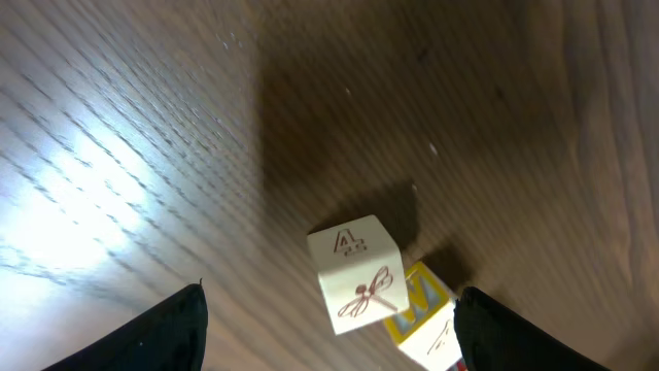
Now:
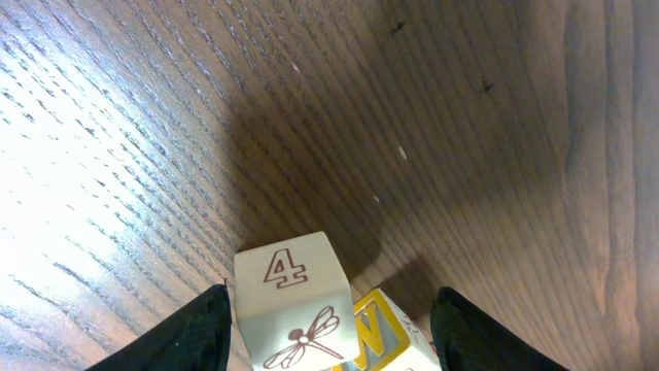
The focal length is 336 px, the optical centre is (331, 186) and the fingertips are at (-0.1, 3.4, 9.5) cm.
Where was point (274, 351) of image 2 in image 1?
[345, 303]
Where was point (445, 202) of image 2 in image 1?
[471, 188]
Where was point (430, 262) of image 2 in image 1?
[463, 238]
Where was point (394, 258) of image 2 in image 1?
[431, 236]
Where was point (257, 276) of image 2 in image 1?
[328, 248]
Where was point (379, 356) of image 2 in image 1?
[424, 312]
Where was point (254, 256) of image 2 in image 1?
[322, 235]
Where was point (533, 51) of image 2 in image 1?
[537, 59]
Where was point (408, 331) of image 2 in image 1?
[447, 292]
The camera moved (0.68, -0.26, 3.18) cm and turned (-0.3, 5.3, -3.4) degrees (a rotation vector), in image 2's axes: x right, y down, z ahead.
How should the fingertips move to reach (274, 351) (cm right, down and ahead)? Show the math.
In image 1: (345, 303)
Lens distortion: small
Without the rotation = (345, 303) rotated by (0.3, -5.3, 3.4) degrees = (307, 301)
Disparity in y = 301 - 351 = -50 px
Pixels from centre = 301 - 186 = 115 px
Depth = (focal length * move down - pixels from centre * move ahead) / disparity = (336 * (-0.26) - 115 * 3.18) / (-50) = (-87.36 - 365.7) / (-50) = -453.06 / (-50) = 9.1 cm
Right of the camera = (x - centre x) * depth / focal length = (274 - 331) * 9.1 / 336 = -1.5 cm
Down from the camera = (y - centre y) * depth / focal length = (351 - 186) * 9.1 / 336 = 4.5 cm
From the fingertips = (right, down, depth) - fingertips = (-1.5, 4.5, 9.1) - (-0.1, 3.4, 9.5) = (-1.4, 1.1, -0.4) cm
Would the fingertips close on that exact spot? yes
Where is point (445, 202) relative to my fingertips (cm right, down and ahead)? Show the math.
In image 1: (471, 188)
Lens distortion: small, but the shift is too small to rely on once the turn is undone
Estimated depth: about 12.4 cm
Right of the camera = (x - centre x) * depth / focal length = (445 - 331) * 12.4 / 336 = 4.2 cm
Down from the camera = (y - centre y) * depth / focal length = (202 - 186) * 12.4 / 336 = 0.6 cm
From the fingertips = (right, down, depth) - fingertips = (4.2, 0.6, 12.4) - (-0.1, 3.4, 9.5) = (4.3, -2.8, 2.9) cm
Would the fingertips close on that exact spot? no
